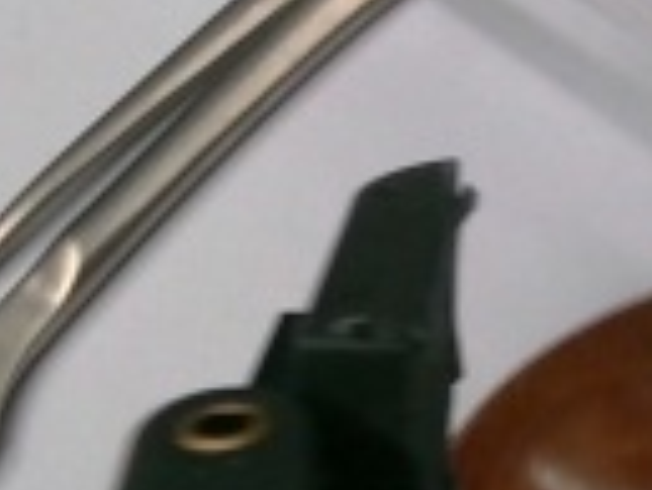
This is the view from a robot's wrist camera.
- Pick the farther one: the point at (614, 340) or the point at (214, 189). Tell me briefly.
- The point at (214, 189) lies farther out.
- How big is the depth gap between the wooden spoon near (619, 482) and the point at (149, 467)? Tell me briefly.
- Close to 6.5 cm.
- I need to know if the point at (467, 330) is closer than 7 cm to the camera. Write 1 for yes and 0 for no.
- 0
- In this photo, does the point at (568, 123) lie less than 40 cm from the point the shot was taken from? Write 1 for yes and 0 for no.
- 1
